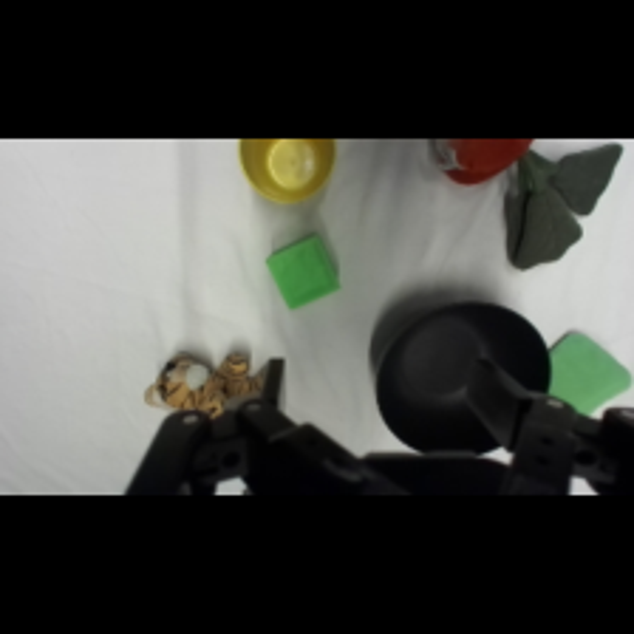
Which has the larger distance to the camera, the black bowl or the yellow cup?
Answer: the black bowl
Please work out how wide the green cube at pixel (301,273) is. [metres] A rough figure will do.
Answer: approx. 0.06 m
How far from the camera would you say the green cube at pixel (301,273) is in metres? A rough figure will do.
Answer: approx. 0.33 m
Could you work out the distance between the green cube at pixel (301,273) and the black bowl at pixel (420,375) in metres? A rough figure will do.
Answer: approx. 0.19 m
